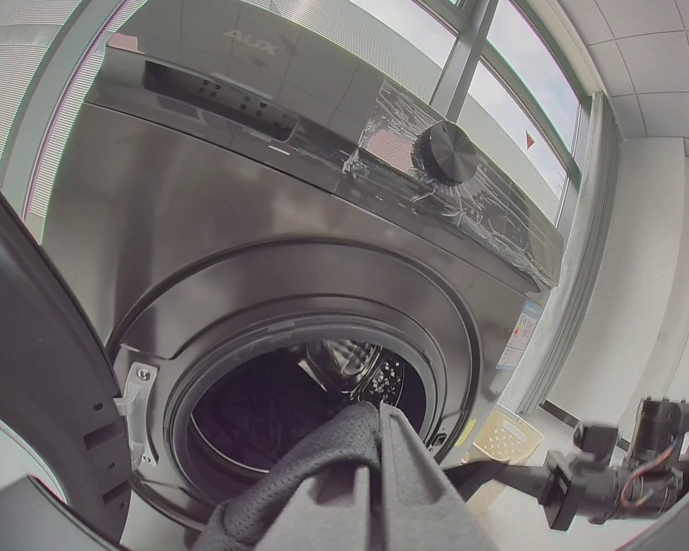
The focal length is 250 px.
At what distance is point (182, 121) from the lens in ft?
0.466

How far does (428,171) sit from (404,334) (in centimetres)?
15.9

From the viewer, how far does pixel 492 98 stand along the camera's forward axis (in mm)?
1108

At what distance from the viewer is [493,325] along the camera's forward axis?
0.291 meters

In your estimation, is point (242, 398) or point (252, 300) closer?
point (252, 300)

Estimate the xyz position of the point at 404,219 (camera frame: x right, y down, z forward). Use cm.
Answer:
(5.1, -4.8, 21.1)

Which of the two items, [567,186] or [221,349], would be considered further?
[567,186]

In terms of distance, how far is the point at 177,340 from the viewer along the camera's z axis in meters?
0.184

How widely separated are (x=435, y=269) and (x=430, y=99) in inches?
47.44

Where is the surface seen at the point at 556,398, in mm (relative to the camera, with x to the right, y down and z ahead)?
(1889, 1126, 1655)

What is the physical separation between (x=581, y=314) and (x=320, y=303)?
7.952 feet

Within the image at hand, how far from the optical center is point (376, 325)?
0.768 feet

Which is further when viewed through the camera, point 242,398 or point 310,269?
point 242,398

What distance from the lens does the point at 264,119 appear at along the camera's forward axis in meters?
0.158

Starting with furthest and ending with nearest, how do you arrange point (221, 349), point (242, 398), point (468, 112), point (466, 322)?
1. point (468, 112)
2. point (242, 398)
3. point (466, 322)
4. point (221, 349)

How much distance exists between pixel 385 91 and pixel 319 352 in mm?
493

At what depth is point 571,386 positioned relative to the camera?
1.572 meters

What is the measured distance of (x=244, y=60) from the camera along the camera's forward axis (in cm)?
13.7

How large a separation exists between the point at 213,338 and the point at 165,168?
13.3 cm

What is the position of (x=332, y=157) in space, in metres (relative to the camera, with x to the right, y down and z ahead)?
(-0.010, -0.087, 0.176)

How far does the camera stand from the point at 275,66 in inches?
5.74

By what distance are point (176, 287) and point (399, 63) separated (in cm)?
131.4

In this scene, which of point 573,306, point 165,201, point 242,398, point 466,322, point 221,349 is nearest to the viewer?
point 165,201
